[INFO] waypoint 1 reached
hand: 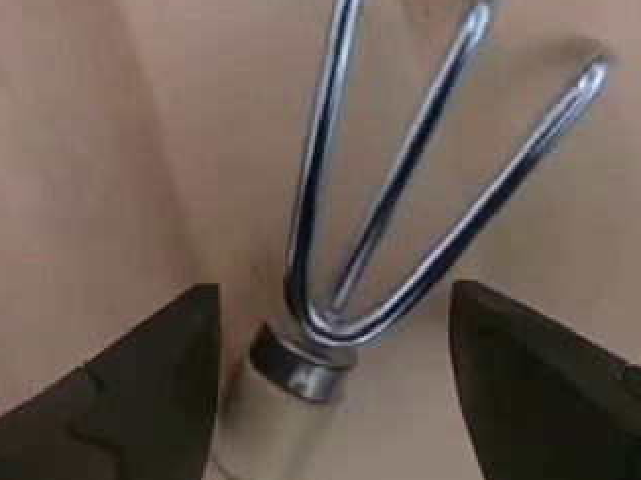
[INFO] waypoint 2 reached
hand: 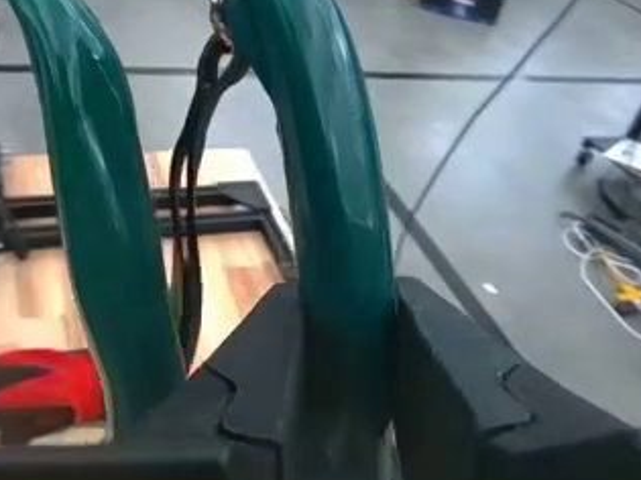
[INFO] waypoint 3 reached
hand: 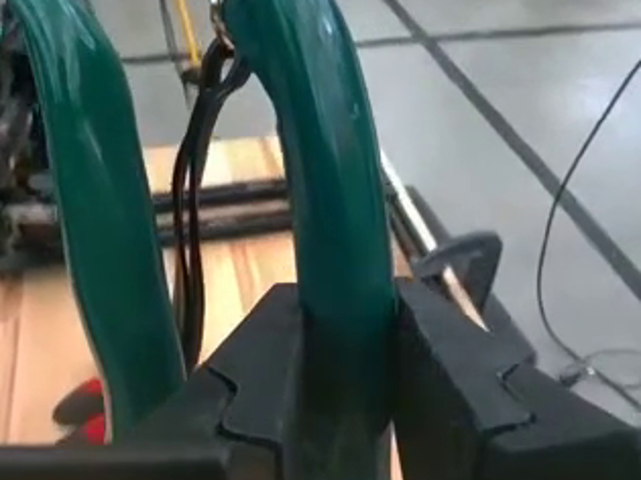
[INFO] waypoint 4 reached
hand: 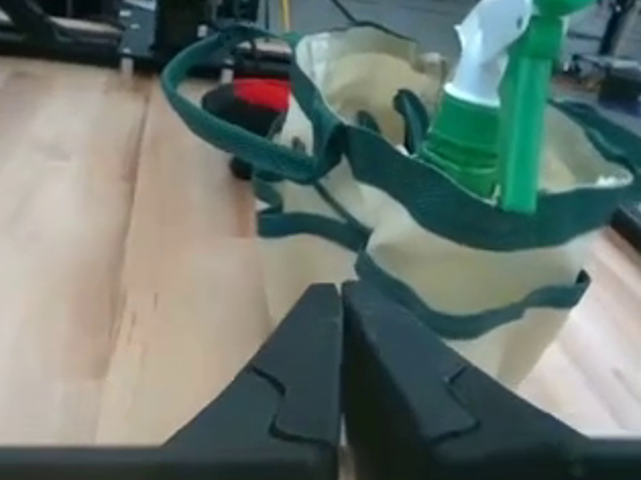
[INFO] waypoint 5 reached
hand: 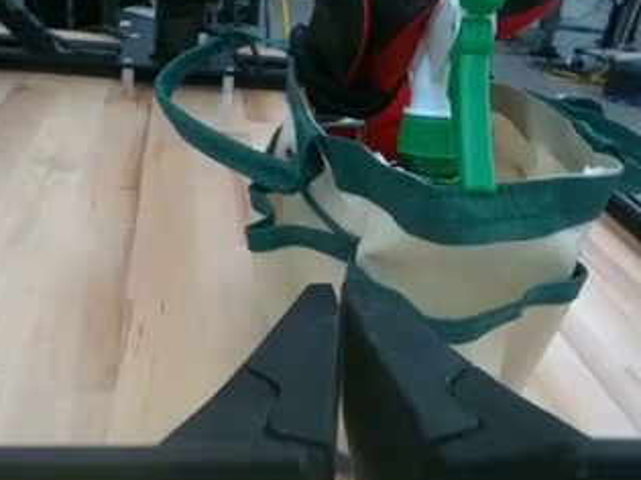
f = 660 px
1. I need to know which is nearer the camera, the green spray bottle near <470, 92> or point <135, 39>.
Going with the green spray bottle near <470, 92>.
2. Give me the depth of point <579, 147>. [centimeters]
About 26 cm from the camera.
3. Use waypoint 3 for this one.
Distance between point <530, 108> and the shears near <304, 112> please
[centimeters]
About 273 cm, straight-line.
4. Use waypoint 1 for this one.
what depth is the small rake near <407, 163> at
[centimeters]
Approximately 11 cm.
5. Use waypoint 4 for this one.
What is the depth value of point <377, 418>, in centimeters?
Maybe 8 cm.
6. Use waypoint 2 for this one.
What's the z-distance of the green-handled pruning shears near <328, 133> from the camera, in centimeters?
Around 9 cm.
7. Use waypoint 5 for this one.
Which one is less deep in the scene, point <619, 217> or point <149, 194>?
Point <149, 194> is closest.
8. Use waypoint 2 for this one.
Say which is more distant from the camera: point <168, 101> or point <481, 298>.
Point <168, 101> is more distant.
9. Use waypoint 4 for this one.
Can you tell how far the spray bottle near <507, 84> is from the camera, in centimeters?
Roughly 21 cm from the viewpoint.
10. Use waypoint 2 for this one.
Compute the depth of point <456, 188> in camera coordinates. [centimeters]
I'd estimate 272 cm.
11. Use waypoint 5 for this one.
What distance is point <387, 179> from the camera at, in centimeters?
Roughly 21 cm.
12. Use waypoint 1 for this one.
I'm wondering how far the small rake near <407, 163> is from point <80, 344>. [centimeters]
About 7 cm apart.
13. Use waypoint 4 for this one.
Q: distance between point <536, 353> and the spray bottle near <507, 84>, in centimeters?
That's roughly 11 cm.
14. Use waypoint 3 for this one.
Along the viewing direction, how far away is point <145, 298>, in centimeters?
I'd say 10 cm.
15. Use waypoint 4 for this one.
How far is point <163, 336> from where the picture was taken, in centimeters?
I'd estimate 34 cm.
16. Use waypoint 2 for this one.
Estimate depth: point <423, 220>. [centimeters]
About 250 cm.
